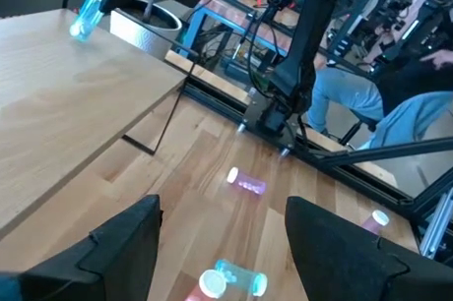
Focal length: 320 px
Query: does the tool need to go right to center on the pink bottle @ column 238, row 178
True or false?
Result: True
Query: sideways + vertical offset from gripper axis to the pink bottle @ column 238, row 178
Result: Move 2.1 inches right and 6.5 inches down.
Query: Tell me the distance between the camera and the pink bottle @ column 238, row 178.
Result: About 21.2 inches from the camera.
